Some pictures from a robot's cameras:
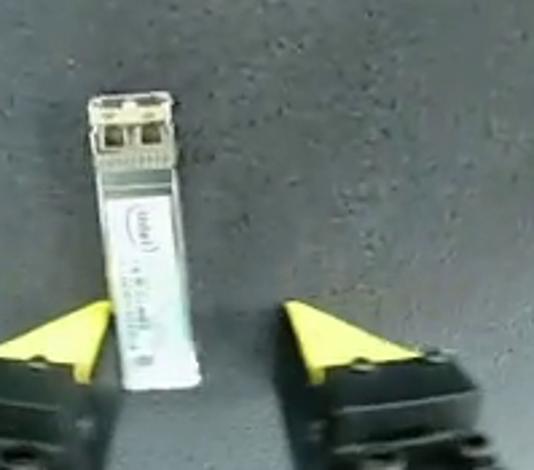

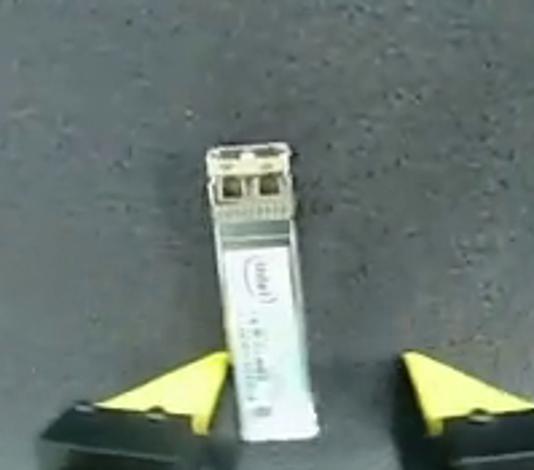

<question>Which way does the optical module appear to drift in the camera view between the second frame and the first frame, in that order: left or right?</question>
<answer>Left.</answer>
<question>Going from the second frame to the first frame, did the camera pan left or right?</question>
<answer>Right.</answer>
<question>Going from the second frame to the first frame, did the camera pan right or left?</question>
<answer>Right.</answer>
